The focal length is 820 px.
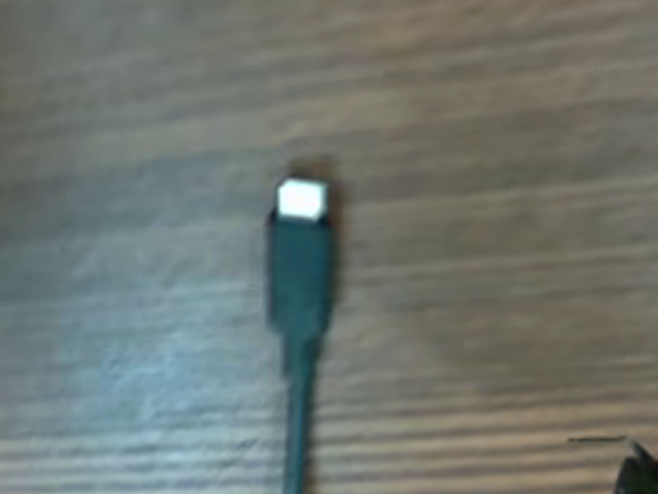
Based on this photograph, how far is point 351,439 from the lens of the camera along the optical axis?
0.173m

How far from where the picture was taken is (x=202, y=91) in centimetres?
14.3

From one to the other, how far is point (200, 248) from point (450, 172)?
0.162 ft

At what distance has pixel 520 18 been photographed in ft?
0.432

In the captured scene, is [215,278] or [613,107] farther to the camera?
[215,278]

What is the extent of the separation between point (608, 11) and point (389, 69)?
3.6 cm

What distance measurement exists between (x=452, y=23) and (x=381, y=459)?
0.299 ft

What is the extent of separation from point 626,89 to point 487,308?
0.154 ft

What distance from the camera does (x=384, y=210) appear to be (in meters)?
0.149

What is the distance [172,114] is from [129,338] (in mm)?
50

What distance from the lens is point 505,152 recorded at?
0.142 meters

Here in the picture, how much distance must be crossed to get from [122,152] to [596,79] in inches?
3.31

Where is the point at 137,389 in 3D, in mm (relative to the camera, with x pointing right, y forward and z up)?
(-41, 173, -30)

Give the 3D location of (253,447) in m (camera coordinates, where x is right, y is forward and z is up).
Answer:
(-0.016, 0.177, -0.042)

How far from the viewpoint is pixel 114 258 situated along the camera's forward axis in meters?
0.160

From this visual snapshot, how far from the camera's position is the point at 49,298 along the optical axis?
166mm

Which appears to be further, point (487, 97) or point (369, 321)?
point (369, 321)

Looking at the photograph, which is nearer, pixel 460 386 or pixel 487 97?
pixel 487 97

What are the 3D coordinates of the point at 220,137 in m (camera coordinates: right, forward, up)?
(-0.020, 0.146, 0.020)

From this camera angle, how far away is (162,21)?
0.452 feet

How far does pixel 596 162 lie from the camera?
0.462 ft
